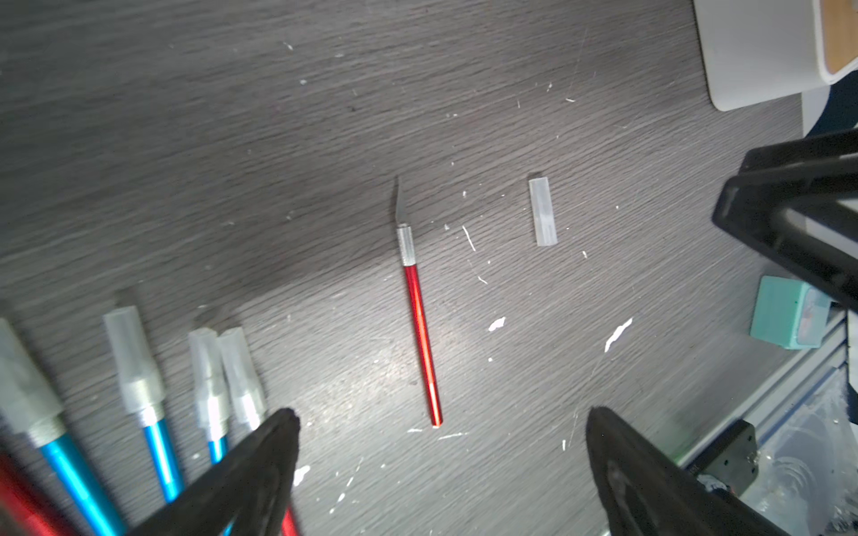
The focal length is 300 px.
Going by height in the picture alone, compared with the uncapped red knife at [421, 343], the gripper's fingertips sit lower.
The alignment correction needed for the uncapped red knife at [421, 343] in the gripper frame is 0.3 in to the left and 1.2 in down.
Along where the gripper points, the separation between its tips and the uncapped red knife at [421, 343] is 2.8 in.
